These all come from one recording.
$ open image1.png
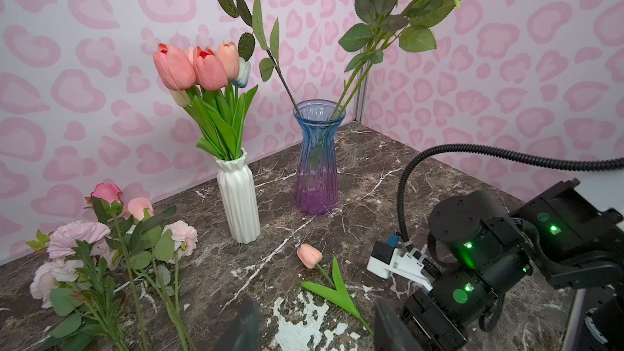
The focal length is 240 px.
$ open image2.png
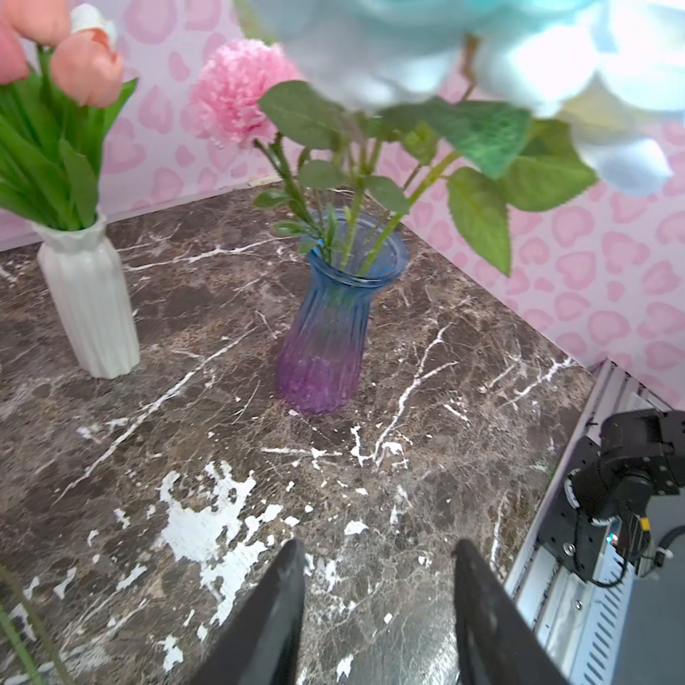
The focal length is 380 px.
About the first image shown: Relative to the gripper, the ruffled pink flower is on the left.
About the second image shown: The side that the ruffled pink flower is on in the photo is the left.
